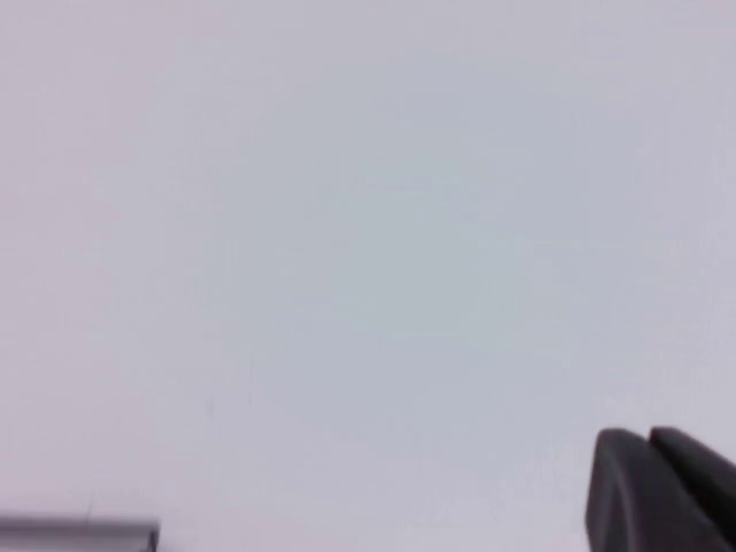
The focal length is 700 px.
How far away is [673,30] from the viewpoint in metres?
0.39

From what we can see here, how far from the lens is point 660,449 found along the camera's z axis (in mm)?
105
